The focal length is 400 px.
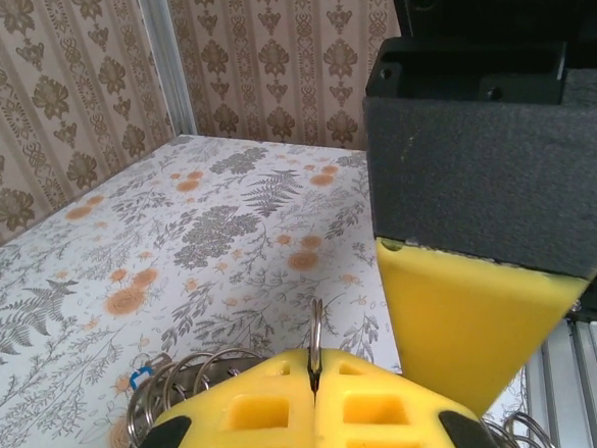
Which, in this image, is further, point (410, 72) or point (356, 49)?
point (356, 49)

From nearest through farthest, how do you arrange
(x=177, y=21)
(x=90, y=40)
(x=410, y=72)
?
(x=410, y=72), (x=90, y=40), (x=177, y=21)

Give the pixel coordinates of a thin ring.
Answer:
(316,324)

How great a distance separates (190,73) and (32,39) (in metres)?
0.327

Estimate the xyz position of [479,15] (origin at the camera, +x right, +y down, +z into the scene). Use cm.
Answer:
(3.9, -4.5, 8.4)

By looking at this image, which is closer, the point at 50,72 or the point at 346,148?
the point at 50,72

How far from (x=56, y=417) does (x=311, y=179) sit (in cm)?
48.5

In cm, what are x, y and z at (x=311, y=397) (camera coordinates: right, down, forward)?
(0.2, 3.0, 6.8)

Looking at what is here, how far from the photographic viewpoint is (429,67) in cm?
9.4

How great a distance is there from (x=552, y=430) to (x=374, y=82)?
0.347m

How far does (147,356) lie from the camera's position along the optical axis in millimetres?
405

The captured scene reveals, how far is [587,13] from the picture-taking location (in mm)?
78

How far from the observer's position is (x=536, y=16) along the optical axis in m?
0.078

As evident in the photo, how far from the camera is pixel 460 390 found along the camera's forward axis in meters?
0.085

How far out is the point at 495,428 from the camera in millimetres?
309

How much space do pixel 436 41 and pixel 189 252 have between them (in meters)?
0.499

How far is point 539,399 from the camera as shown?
0.333 m

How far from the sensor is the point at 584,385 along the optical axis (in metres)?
0.341
